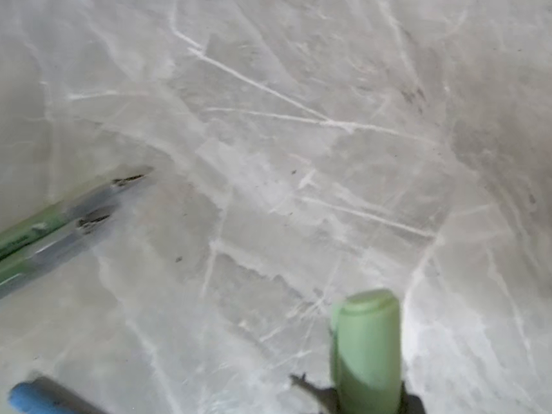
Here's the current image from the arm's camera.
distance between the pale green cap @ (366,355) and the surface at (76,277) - 20 centimetres
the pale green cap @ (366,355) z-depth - 8 centimetres
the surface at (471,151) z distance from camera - 18 centimetres
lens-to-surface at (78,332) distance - 24 centimetres
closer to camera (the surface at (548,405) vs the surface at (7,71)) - The surface at (548,405)
